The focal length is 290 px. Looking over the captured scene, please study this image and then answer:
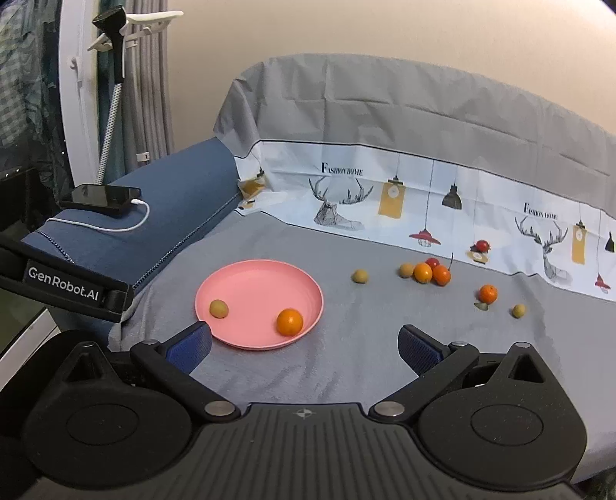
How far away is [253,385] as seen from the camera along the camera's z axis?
33.5 cm

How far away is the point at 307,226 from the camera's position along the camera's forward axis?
685 mm

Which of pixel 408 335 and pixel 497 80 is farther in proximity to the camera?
pixel 497 80

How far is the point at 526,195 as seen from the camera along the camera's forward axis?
632 mm

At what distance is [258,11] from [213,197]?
0.712 meters

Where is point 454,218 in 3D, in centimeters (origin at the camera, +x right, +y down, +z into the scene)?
(39.5, -10.4, 69.0)

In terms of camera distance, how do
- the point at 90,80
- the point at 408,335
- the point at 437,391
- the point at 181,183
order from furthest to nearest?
the point at 90,80 → the point at 181,183 → the point at 408,335 → the point at 437,391

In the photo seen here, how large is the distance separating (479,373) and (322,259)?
1.657 ft

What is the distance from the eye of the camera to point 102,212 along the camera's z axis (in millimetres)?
377

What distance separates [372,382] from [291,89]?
2.435 ft

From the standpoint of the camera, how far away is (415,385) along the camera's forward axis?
6.6cm

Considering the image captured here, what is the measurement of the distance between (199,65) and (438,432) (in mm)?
1220

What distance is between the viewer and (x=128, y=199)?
0.397 meters

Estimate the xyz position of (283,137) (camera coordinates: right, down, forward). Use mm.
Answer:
(-59, -333, 750)

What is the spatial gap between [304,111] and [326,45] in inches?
10.92

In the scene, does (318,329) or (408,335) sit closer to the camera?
(408,335)

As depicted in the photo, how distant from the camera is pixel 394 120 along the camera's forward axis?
672mm

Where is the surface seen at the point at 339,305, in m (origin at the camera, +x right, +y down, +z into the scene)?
(0.056, 0.079, 0.472)

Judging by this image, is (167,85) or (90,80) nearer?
(90,80)

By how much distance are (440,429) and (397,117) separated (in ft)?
2.526

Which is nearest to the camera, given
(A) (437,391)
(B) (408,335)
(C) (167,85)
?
(A) (437,391)

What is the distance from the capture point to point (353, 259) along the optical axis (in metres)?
0.583

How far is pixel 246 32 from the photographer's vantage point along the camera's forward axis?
2.521ft
